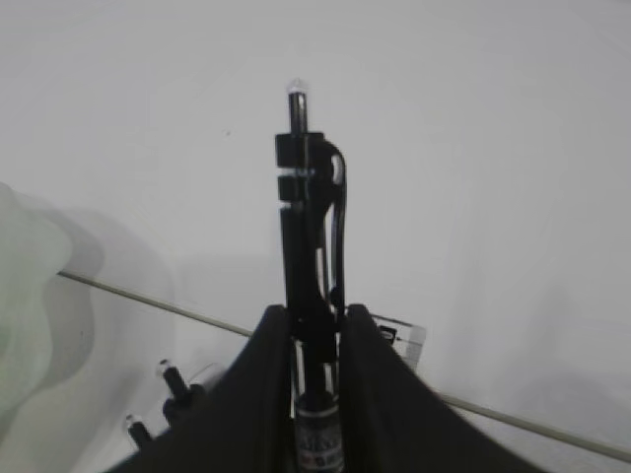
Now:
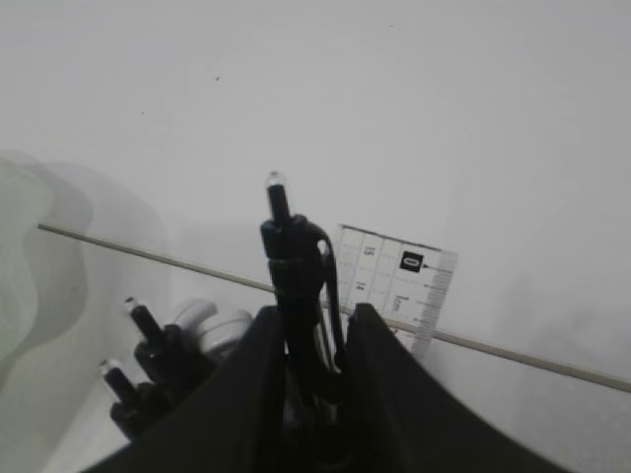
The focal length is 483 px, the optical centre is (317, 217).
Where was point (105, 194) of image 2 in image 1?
[118, 242]
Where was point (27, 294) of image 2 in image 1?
[41, 339]
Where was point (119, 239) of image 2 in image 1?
[128, 286]
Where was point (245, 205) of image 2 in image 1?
[248, 257]
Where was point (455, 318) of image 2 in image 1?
[442, 375]
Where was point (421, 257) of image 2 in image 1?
[395, 331]
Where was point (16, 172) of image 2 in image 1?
[38, 223]
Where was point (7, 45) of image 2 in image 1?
[33, 96]
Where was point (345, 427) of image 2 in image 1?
moved
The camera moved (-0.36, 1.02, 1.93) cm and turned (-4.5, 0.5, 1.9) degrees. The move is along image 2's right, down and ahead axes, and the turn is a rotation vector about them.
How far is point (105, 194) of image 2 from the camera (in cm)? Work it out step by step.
Same point in image 1: (118, 242)
Lens distortion: small
Corrected for the turn = (118, 242) rotated by (4.5, -0.5, -1.9) degrees = (114, 211)
Disparity in y = 211 - 194 = 17 px
Pixels from centre = 211 - 217 = -6 px
Depth = (focal length * move down - pixels from centre * move ahead) / disparity = (483 * 1.02 - (-6) * 1.93) / 17 = (492.66 - (-11.58)) / 17 = 504.24 / 17 = 29.7 cm
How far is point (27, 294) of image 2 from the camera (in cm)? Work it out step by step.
Same point in image 1: (41, 339)
Lens distortion: small
Corrected for the turn = (41, 339) rotated by (4.5, -0.5, -1.9) degrees = (44, 309)
Disparity in x = 44 - 27 = 17 px
Pixels from centre = 44 - 317 = -273 px
Depth = (focal length * move right - pixels from centre * move ahead) / disparity = (483 * (-0.36) - (-273) * 1.93) / 17 = (-173.88 - (-526.89)) / 17 = 353.01 / 17 = 20.8 cm
